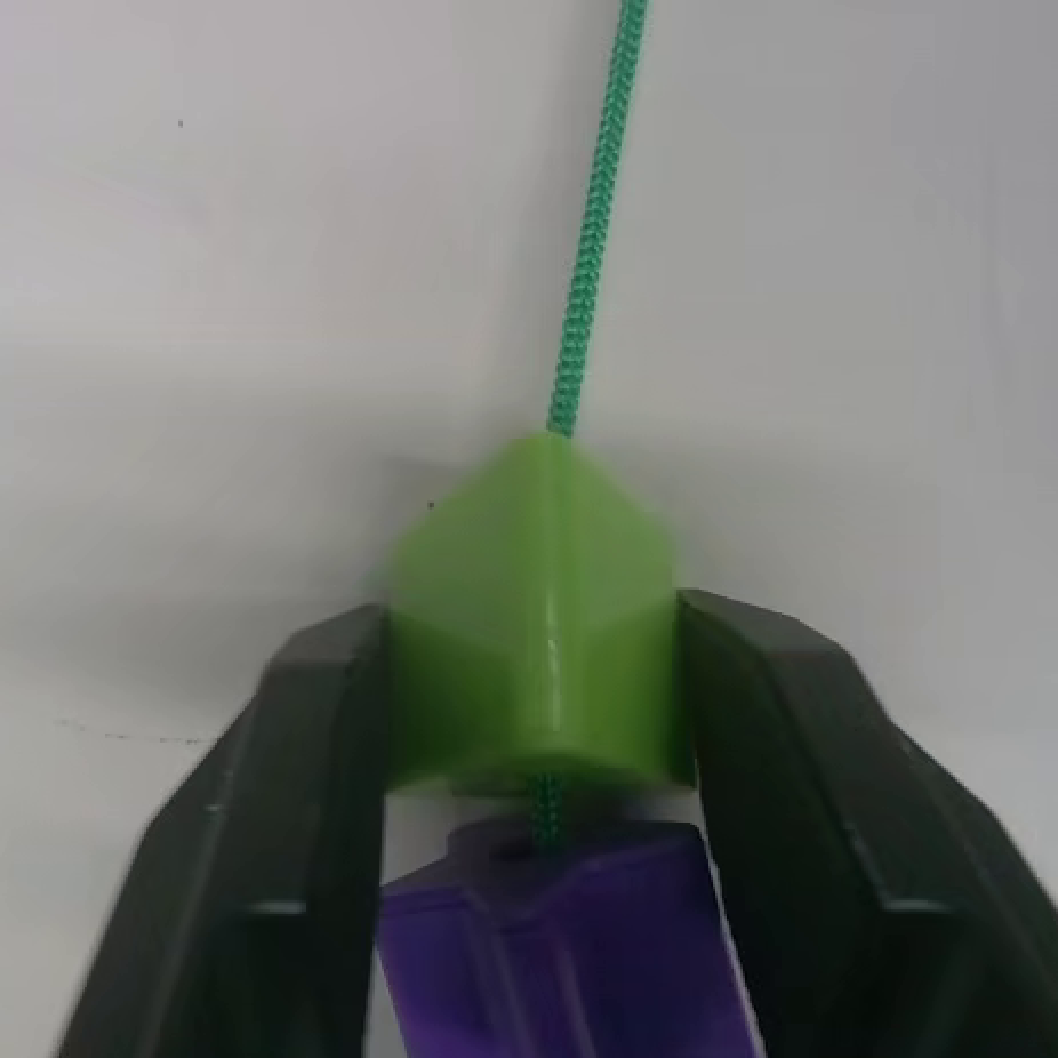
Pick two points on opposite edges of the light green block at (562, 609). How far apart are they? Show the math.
Real span ≈ 2.9 cm
Edges: (392, 616), (677, 605)
Span in pixels = √((677 − 392)² + (616 − 605)²) = 285 px
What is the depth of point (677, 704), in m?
0.09
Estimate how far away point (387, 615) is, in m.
0.09
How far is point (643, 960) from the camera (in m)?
0.08
